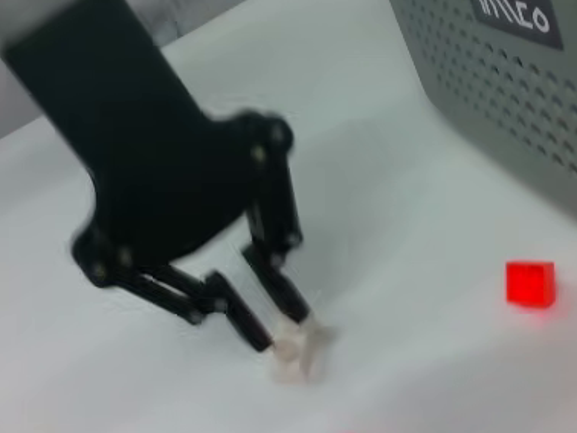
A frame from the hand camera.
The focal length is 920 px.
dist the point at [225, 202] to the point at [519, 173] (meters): 0.147
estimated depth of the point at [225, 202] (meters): 0.333
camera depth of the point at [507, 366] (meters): 0.343
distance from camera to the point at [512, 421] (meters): 0.324
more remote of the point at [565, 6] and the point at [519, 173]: point at [519, 173]
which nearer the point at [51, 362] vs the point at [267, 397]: point at [267, 397]
